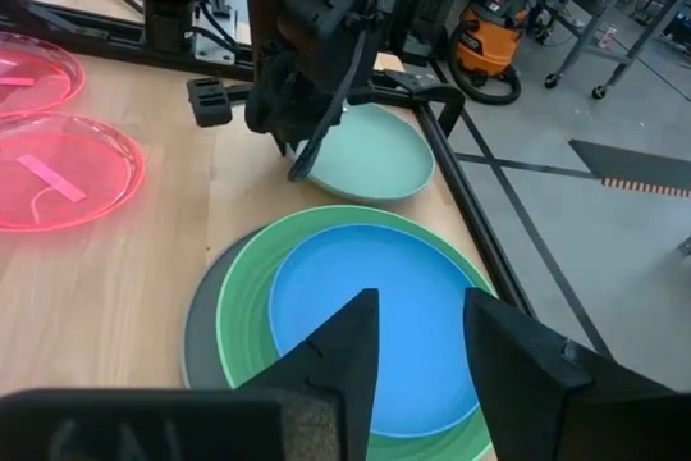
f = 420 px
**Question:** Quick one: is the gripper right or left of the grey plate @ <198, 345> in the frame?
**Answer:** Right

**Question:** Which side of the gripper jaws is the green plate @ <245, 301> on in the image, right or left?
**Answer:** Left

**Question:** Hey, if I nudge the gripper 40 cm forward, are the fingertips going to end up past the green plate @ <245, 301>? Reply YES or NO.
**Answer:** YES

